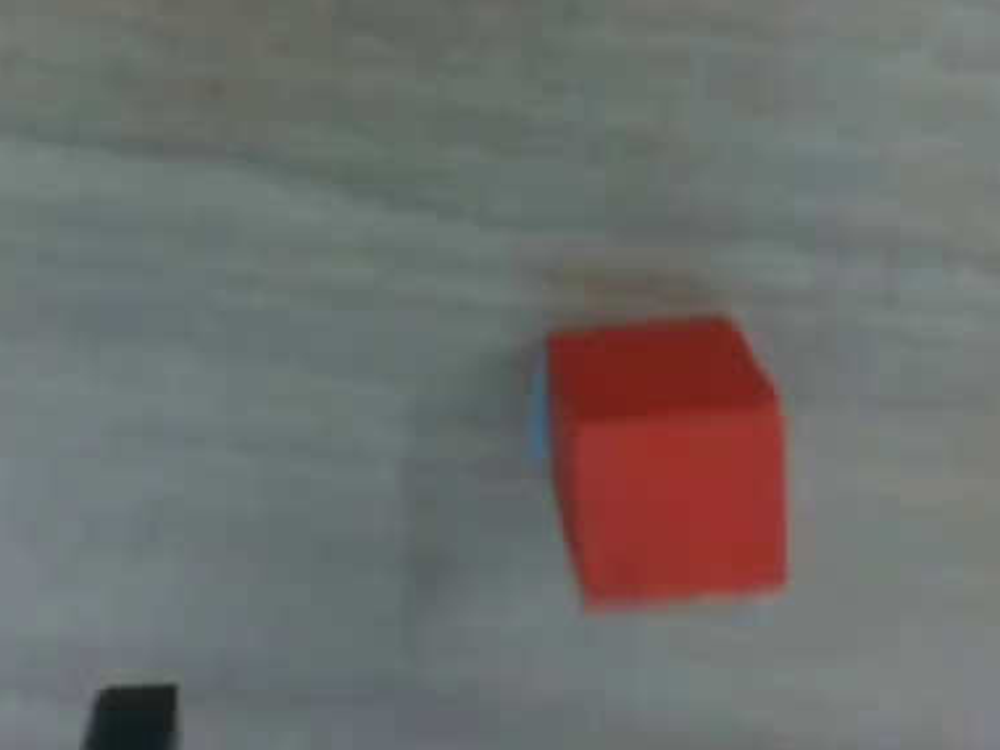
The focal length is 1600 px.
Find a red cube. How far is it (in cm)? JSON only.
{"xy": [664, 411], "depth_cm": 19.4}
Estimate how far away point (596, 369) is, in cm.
20.7
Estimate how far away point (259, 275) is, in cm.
21.6
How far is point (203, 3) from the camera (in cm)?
20.5
